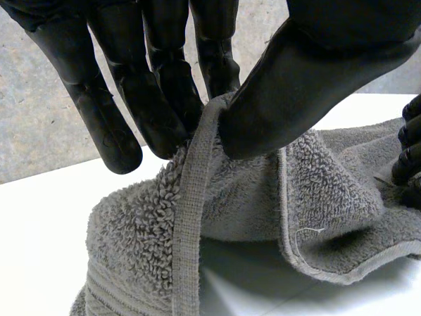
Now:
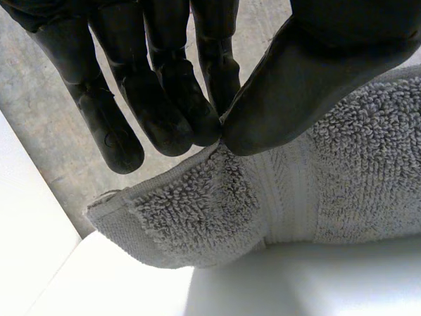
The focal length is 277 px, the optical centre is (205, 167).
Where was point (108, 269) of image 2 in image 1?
out of view
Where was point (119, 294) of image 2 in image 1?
out of view
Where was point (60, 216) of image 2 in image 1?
out of view
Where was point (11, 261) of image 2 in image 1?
out of view
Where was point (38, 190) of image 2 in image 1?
out of view
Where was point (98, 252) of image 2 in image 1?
out of view
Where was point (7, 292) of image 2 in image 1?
out of view
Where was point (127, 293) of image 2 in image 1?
out of view
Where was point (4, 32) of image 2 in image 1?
out of view
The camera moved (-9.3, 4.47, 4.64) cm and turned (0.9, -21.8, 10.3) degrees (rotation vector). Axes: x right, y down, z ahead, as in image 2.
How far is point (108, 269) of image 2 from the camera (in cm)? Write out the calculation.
In image 1: out of view, so can't triangulate
Depth ≈ 38.8 cm
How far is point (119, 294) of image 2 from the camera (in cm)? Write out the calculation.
In image 1: out of view, so can't triangulate
Depth ≈ 31.1 cm
